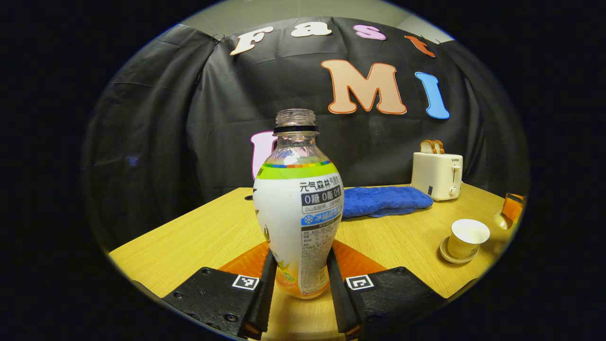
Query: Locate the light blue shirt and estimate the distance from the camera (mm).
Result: I don't see any light blue shirt in this image.
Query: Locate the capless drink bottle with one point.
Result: (298, 213)
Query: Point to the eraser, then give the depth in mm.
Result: The camera can't see the eraser from here.
